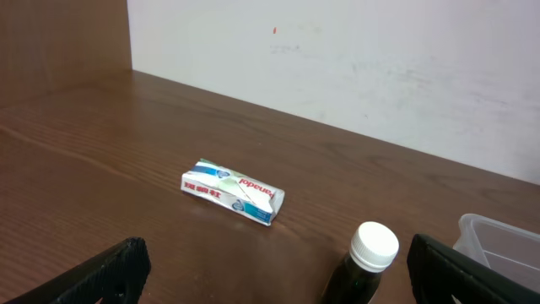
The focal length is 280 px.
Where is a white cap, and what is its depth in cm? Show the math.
Position in the image: (374, 243)
Opposite edges: (361, 266), (386, 227)
Apparent size = sqrt((386 - 361)^2 + (266 - 227)^2) = 46 px
Actual size: about 3.3 cm
Distance from the camera = focal length * actual size / apparent size = 280 * 3.3 / 46 = 20.1 cm
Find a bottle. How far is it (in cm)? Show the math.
Position in the image: (355, 279)
Opposite edges: (343, 259), (380, 279)
Apparent size = sqrt((380 - 343)^2 + (279 - 259)^2) = 42 px
Actual size: about 2.8 cm
Distance from the camera = focal length * actual size / apparent size = 280 * 2.8 / 42 = 18.7 cm
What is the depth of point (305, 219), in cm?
35.2
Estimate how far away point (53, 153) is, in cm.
37.5
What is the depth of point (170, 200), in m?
0.338
